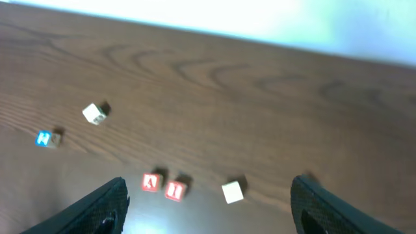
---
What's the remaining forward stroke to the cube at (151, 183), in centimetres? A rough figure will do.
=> 24 cm
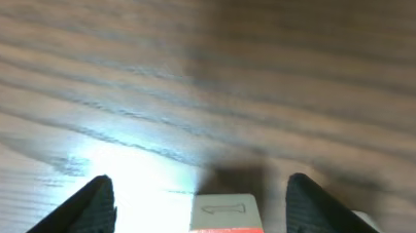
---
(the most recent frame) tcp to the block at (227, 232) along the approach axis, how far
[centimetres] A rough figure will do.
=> 2 cm
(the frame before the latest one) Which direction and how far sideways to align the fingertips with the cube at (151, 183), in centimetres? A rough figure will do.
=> 11 cm to the left
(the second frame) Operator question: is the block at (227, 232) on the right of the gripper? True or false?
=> true
